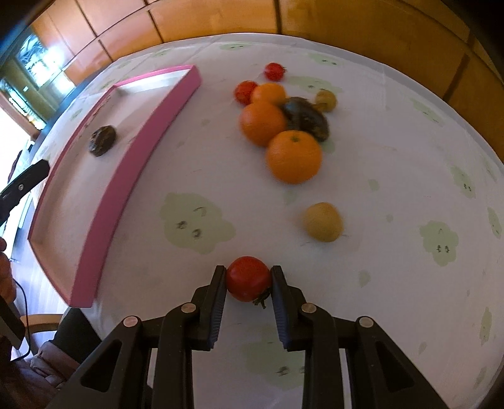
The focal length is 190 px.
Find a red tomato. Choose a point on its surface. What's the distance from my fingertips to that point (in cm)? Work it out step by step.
Where the fingertips would meet: at (249, 272), depth ~ 12.9 cm
Red tomato: at (249, 278), depth ~ 10.4 cm
Ahead = object depth - fingertip depth = 10.4 - 12.9 = -2.5 cm
Right of the fingertips ~ -0.1 cm
Down from the fingertips ~ -0.4 cm
Straight-line distance = sqrt(ahead**2 + right**2 + down**2) = sqrt((-2.5)**2 + (-0.1)**2 + (-0.4)**2) = 2.5 cm
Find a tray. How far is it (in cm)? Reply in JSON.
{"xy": [125, 176], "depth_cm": 14.6}
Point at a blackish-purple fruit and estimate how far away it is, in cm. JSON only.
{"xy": [307, 117], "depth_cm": 13.0}
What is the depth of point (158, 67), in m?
0.261
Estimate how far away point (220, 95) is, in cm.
19.4
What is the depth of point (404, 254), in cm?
11.7
